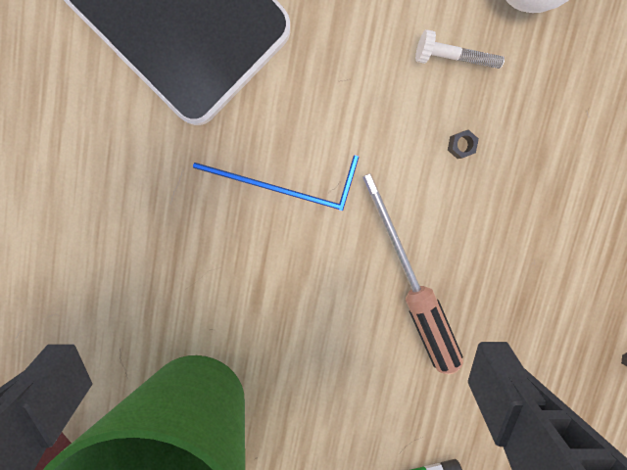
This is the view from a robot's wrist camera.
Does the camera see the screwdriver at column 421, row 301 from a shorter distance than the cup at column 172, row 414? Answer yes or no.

no

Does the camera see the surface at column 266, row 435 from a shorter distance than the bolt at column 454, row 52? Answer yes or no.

no

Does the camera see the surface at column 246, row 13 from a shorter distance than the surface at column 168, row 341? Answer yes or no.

yes

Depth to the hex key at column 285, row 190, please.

About 190 mm from the camera.

